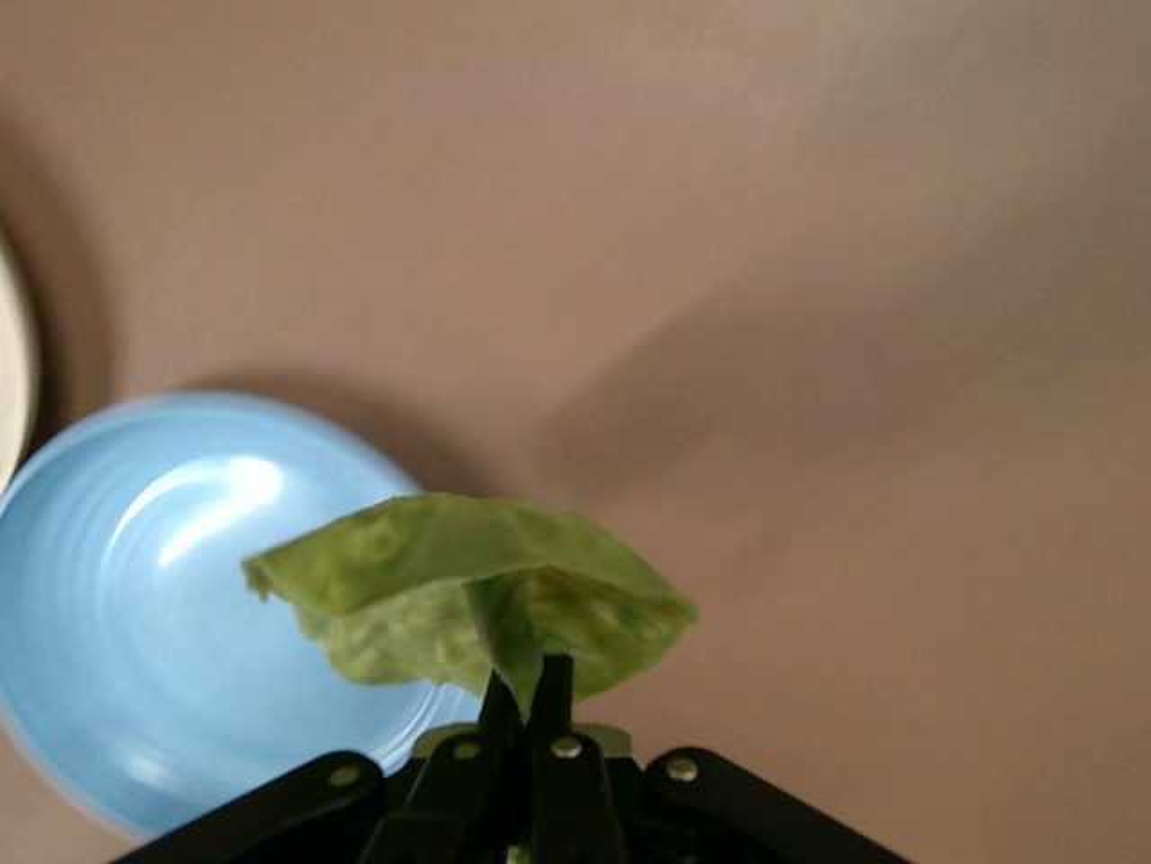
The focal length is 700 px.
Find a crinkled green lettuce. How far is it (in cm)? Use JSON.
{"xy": [437, 585], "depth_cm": 13.2}
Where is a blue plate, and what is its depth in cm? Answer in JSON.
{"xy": [162, 692], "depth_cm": 29.2}
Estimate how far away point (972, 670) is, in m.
0.280
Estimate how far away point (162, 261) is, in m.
0.252
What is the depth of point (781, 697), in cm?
28.7
